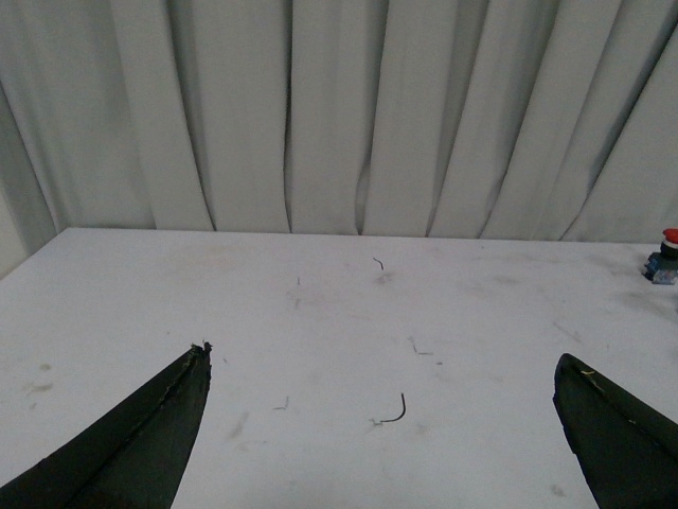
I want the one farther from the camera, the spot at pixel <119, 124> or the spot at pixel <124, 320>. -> The spot at pixel <119, 124>
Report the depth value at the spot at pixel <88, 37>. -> 52.0 cm
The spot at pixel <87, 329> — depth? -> 48.7 cm
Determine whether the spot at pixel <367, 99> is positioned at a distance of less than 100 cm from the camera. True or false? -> True
